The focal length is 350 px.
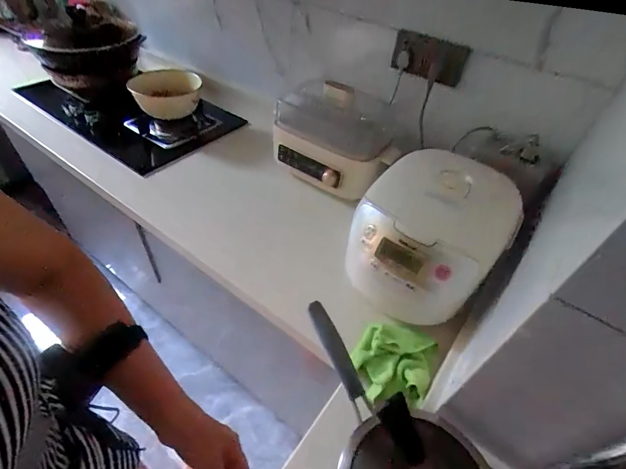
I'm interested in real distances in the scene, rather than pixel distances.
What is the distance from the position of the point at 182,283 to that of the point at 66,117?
2.237 ft

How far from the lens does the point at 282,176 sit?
101.1cm

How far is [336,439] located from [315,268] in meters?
0.60

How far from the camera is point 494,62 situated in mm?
644

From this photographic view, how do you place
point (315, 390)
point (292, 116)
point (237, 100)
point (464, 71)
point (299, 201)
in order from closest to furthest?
point (464, 71) → point (292, 116) → point (299, 201) → point (237, 100) → point (315, 390)

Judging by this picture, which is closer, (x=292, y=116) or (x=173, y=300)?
(x=292, y=116)

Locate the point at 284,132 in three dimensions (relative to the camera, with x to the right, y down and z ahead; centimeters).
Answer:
(-7.4, -26.4, 90.7)

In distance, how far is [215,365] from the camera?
129.9 centimetres

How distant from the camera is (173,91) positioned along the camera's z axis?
1.11 m

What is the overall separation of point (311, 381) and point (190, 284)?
21.90 inches

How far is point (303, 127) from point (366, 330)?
499 millimetres

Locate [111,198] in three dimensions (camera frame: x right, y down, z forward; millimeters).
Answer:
(-534, -97, 922)

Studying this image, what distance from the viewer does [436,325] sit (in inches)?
25.35

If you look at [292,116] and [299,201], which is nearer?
[292,116]

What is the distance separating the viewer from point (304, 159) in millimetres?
897

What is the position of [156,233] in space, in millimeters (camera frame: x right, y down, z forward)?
(-375, -2, 834)

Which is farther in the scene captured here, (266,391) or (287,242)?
(266,391)

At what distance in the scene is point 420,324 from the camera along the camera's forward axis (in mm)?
648

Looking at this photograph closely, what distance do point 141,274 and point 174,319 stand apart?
196 millimetres

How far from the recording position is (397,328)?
63.4cm

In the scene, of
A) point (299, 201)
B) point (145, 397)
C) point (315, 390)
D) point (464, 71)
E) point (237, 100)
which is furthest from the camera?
point (315, 390)

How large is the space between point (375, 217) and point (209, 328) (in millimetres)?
857

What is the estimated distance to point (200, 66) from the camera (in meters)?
1.28
